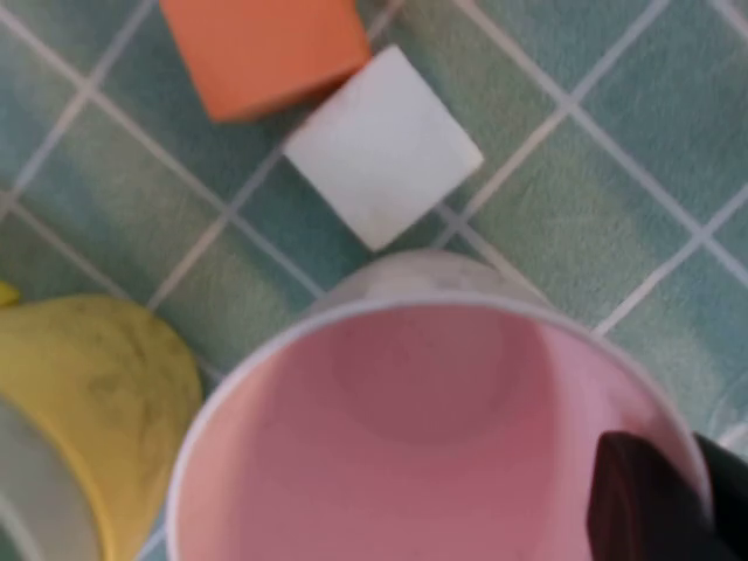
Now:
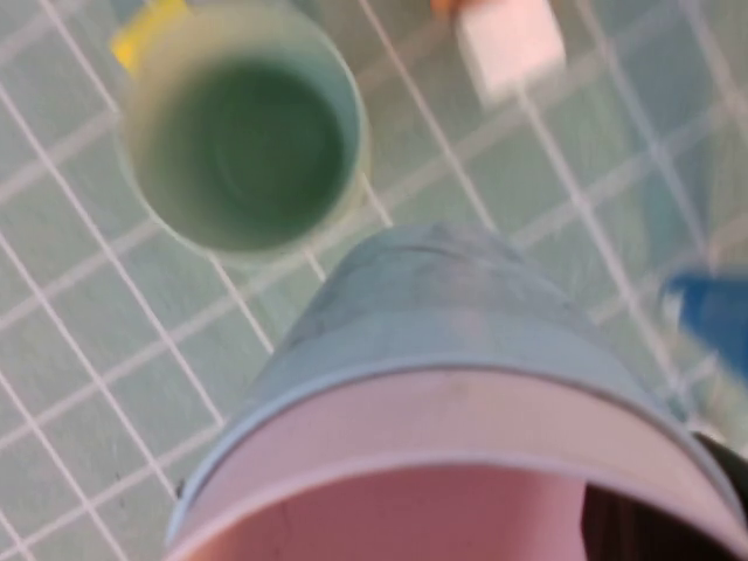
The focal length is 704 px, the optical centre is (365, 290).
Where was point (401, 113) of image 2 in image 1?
[231, 251]
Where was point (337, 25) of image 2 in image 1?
[85, 152]
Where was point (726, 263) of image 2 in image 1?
out of view
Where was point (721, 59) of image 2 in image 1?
out of view
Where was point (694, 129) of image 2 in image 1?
[716, 125]
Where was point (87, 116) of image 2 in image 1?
out of view
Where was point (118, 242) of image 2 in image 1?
out of view
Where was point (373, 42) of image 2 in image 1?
[149, 160]
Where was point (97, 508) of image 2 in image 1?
out of view
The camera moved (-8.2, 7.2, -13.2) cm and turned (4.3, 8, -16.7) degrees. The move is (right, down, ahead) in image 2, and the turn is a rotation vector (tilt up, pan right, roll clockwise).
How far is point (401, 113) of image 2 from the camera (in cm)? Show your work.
In image 1: (231, 251)
Lens distortion: small
With the camera's turn undone = (231, 251) rotated by (-4.3, -8, 16.7) degrees = (138, 250)
Disparity in x = 138 − 401 = -263 px
Pixels from centre = 138 − 365 = -227 px
Depth = (focal length × move right − pixels from centre × move ahead) ÷ disparity = (704 × (-8.2) − (-227) × (-13.2)) ÷ (-263) = (-5772.8 − 2996.4) ÷ (-263) = -8769.2 ÷ (-263) = 33.3 cm
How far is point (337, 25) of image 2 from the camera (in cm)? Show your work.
In image 1: (85, 152)
Lens distortion: small
With the camera's turn undone = (85, 152) rotated by (-4.3, -8, 16.7) degrees = (19, 106)
Disparity in x = 19 − 337 = -318 px
Pixels from centre = 19 − 365 = -346 px
Depth = (focal length × move right − pixels from centre × move ahead) ÷ disparity = (704 × (-8.2) − (-346) × (-13.2)) ÷ (-318) = (-5772.8 − 4567.2) ÷ (-318) = -10340 ÷ (-318) = 32.5 cm
